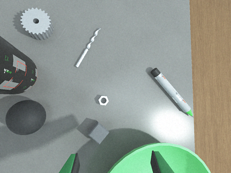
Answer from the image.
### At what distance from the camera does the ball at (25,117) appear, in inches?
The depth is 5.7 inches.

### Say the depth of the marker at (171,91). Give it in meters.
Roughly 0.219 meters.

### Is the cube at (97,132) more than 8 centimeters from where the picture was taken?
yes

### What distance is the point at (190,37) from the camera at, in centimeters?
Roughly 24.9 centimeters from the viewpoint.

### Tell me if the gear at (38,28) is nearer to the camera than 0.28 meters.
yes

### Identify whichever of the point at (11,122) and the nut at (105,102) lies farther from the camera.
The farther one is the nut at (105,102).

